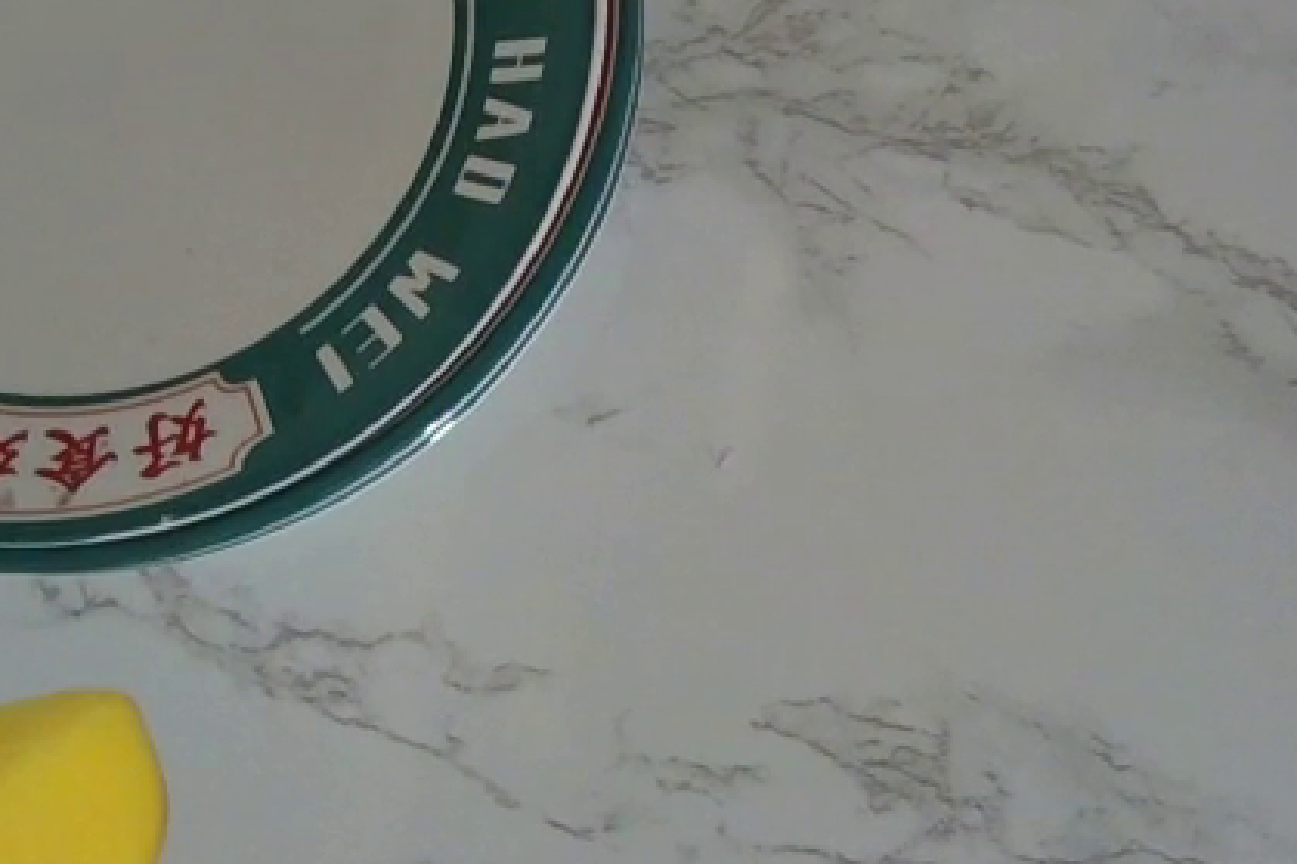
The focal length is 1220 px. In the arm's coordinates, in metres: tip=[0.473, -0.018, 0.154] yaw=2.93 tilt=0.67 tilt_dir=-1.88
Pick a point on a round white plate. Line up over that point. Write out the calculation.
Round white plate: at (116, 60)
Where the gripper would land: (718, 653)
Offset right in the picture ~ -0.111 m
Offset up in the picture ~ 0.106 m
Picture right, in the arm's axes = (cos(yaw), sin(yaw)) = (cos(2.93), sin(2.93)) = (-0.978, 0.210)
Picture up, in the arm's axes = (-sin(yaw), cos(yaw)) = (-0.210, -0.978)
Move = offset right * picture right + offset up * picture up = -0.111 * (-0.978, 0.210) + 0.106 * (-0.210, -0.978) = (0.086, -0.127) m
Goal = tip + move = (0.473, -0.018) + (0.086, -0.127) = (0.559, -0.145) m
Distance to move = sqrt(0.086**2 + (-0.127)**2) = 0.153 m
Already lined up (within 0.02 m)? 0.153 >= 0.02, so no
